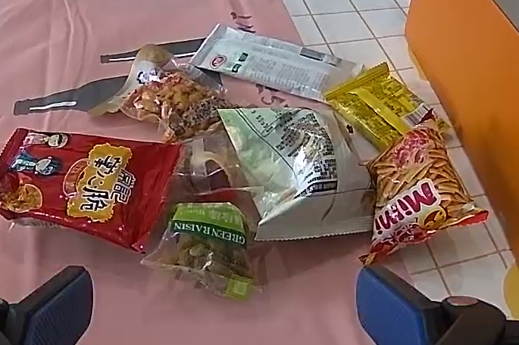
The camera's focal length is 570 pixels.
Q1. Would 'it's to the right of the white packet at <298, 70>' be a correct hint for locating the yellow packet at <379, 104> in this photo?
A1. yes

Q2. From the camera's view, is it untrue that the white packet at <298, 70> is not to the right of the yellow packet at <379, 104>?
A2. no

